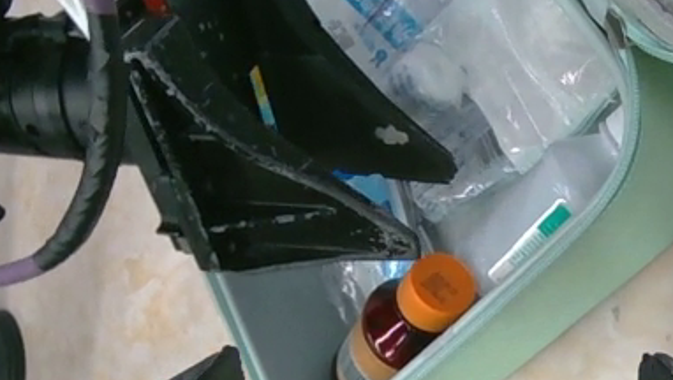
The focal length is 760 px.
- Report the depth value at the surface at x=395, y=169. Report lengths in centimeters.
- 32.8 centimeters.
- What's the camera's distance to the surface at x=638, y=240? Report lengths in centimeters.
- 27.2 centimeters.
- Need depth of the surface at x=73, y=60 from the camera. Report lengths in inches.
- 11.9 inches.
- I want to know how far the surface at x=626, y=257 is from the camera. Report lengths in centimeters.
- 27.8 centimeters.
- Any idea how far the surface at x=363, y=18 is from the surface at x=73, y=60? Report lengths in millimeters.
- 144 millimeters.
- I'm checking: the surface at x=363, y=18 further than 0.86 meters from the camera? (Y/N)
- N.
